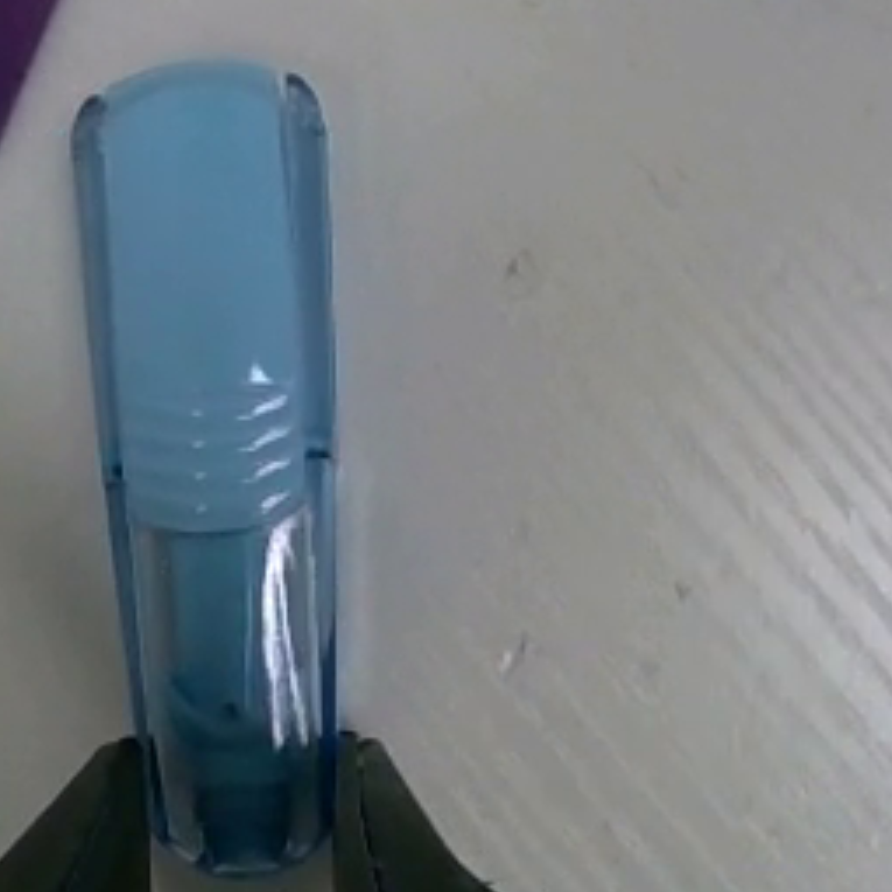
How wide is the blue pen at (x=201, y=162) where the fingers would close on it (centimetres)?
2.4 centimetres
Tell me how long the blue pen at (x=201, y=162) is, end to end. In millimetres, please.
85 millimetres
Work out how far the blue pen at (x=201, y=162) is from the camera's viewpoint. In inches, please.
5.5 inches
